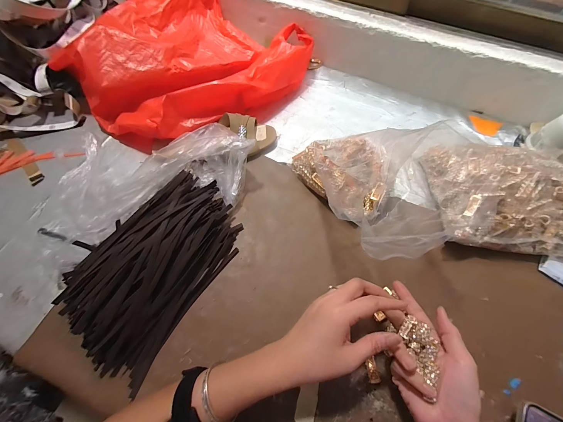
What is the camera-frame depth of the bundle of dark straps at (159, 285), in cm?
38.0
